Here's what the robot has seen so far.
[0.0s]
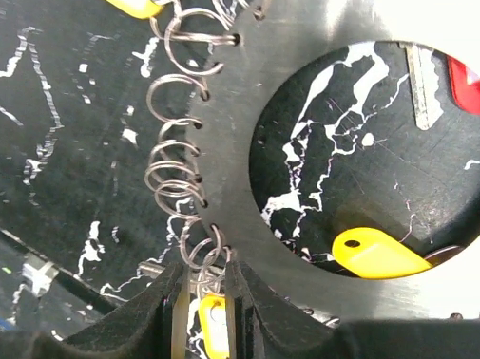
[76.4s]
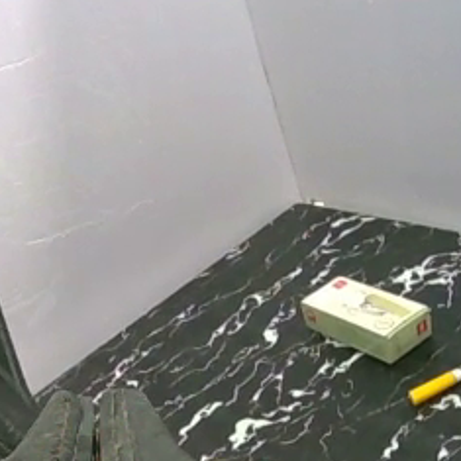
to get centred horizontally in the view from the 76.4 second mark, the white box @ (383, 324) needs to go left.
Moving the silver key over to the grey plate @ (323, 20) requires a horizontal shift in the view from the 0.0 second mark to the left.
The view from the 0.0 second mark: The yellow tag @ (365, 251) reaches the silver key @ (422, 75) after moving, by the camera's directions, 1.2 centimetres to the right, 6.0 centimetres up and 1.9 centimetres back.
